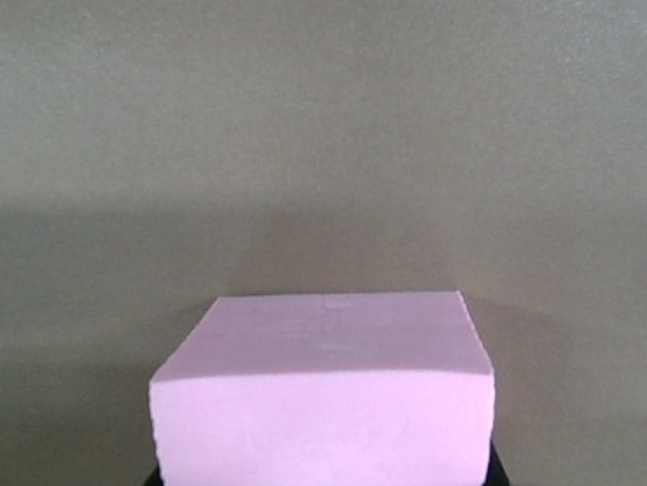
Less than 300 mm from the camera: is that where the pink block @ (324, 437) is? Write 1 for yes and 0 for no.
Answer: 1
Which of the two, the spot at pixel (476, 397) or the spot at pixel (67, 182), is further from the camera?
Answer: spot at pixel (67, 182)
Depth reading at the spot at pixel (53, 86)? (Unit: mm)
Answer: 177
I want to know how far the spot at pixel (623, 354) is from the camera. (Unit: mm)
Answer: 174
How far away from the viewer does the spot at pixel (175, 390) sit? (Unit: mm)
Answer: 118
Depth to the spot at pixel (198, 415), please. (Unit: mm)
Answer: 118
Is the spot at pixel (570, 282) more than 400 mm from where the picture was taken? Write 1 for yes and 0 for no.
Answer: 0
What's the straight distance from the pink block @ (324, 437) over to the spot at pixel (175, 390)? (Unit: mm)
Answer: 26
